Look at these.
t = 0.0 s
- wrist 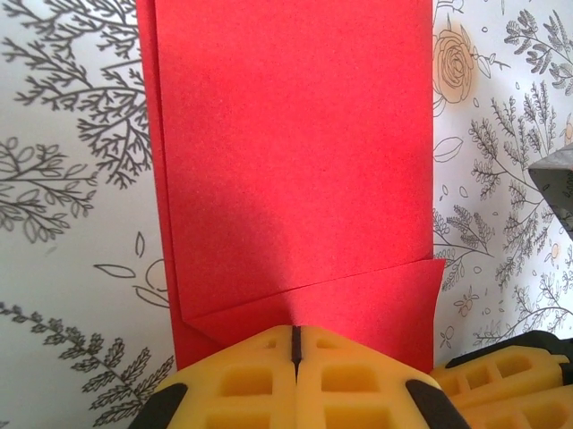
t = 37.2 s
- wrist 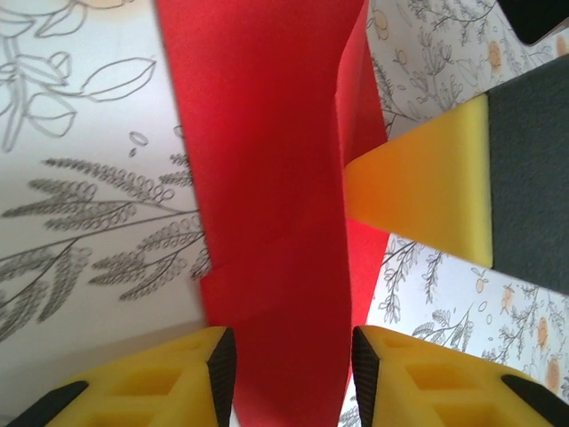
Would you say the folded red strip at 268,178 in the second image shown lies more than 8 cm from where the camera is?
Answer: Yes.
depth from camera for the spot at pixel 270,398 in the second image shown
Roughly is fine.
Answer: From where the picture was taken, the spot at pixel 270,398 in the second image shown is about 10 cm away.
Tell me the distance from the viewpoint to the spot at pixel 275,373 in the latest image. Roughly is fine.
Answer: The range from the camera to the spot at pixel 275,373 in the latest image is 10 cm.
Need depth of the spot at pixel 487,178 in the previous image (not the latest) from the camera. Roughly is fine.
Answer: From the lens, the spot at pixel 487,178 in the previous image (not the latest) is about 15 cm away.
